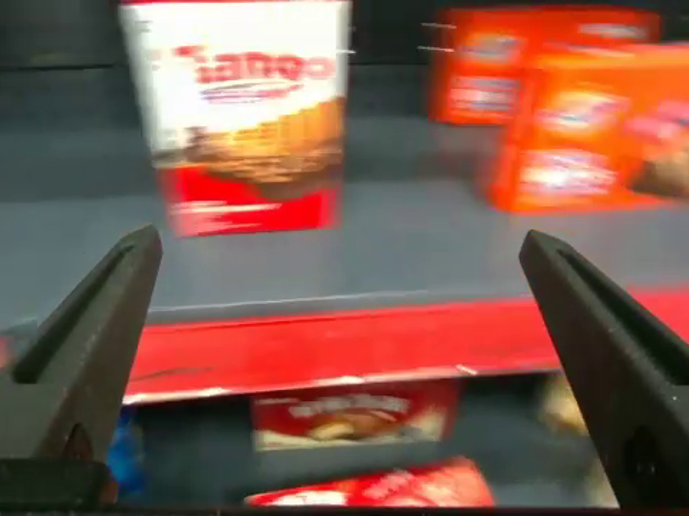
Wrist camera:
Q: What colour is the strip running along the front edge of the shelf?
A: The strip along the shelf's front edge is red.
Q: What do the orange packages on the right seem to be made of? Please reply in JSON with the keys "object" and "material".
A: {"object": "orange packages", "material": "cardboard"}
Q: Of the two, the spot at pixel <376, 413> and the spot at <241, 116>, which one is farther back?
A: spot at pixel <376, 413>
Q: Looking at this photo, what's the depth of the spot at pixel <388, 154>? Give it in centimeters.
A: 41.9
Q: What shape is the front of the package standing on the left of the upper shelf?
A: Roughly rectangular
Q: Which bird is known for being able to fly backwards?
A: The hummingbird
